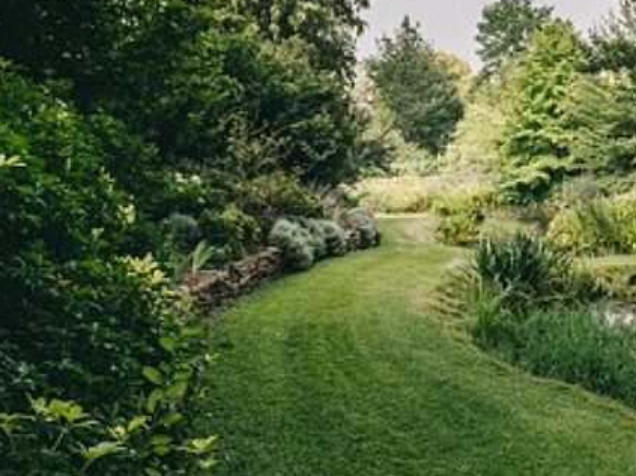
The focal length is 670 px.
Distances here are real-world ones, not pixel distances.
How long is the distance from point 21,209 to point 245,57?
34.7 ft

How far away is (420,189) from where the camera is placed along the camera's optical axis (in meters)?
25.5

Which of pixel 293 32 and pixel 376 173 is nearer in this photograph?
pixel 293 32

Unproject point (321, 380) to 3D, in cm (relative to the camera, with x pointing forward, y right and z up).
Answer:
(523, 5, -107)

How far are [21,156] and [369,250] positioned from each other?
10552 mm

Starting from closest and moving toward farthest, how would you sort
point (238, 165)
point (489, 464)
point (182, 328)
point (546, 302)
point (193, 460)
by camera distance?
point (193, 460) < point (182, 328) < point (489, 464) < point (546, 302) < point (238, 165)

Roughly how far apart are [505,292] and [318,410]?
3363 mm

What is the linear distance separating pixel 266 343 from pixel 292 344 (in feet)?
0.76

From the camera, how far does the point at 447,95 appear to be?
49.1 metres

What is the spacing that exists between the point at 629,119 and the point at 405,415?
1351cm

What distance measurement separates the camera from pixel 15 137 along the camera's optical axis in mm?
2253

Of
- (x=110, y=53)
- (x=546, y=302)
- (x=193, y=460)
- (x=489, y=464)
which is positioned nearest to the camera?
(x=193, y=460)

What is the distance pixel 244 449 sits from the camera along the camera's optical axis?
4.10 m

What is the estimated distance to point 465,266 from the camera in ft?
30.5

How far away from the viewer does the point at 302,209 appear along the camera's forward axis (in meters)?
11.4

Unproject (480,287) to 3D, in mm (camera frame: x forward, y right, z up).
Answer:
(7455, 1839, -544)

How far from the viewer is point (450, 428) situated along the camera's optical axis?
438 cm

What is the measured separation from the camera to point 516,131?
20.0m

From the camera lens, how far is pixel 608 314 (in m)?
6.70

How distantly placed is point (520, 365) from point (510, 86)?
20.8m

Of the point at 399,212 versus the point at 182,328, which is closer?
the point at 182,328

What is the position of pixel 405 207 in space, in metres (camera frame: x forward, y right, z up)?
(24.43, 3.27, 1.14)

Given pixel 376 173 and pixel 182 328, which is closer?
pixel 182 328
